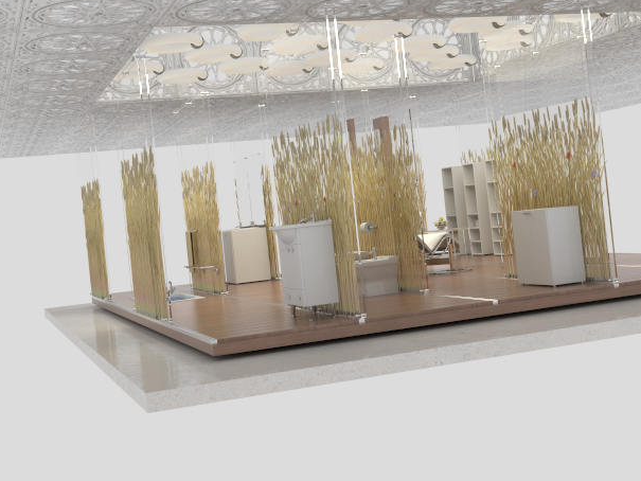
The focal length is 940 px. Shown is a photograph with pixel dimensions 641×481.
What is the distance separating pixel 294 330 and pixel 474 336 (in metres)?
1.41

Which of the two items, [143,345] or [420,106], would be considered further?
[420,106]

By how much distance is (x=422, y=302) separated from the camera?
8.60 metres

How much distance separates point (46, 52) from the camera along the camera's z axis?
9.29m

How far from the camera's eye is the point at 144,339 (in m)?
9.29

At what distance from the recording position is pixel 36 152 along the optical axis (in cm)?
1909

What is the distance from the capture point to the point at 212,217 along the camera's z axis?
11.9 meters

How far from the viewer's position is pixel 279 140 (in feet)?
29.9

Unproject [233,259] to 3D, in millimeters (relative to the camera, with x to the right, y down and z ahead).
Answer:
(-1283, 274, 13836)

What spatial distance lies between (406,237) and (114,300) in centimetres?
518

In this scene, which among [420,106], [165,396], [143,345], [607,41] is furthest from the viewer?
[420,106]

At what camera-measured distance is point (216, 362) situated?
23.7 feet

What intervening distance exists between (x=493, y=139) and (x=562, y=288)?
2.23m

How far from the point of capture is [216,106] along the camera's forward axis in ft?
48.9

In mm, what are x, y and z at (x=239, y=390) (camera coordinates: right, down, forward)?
(-545, 1012, 6366)

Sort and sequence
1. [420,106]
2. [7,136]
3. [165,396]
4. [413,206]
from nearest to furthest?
[165,396] < [413,206] < [7,136] < [420,106]

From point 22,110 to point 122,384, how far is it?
281 inches

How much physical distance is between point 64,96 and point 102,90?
1.95 ft

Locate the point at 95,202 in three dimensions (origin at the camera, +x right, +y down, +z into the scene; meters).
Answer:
(-3.14, -0.52, 13.01)

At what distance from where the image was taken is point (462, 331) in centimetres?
766

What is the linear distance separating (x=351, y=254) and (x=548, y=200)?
8.69 ft

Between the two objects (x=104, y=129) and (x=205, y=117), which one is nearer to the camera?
(x=205, y=117)

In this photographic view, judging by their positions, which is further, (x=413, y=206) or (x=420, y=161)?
(x=420, y=161)
